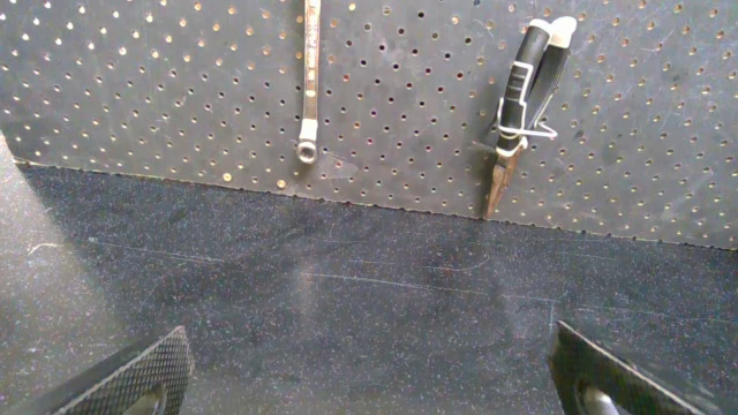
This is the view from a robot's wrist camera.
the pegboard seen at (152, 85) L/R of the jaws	Left
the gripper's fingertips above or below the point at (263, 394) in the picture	Above
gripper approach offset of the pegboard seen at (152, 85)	24 cm
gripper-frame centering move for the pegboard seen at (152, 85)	Left by 19 cm; up by 3 cm
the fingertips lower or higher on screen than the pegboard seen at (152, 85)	Lower
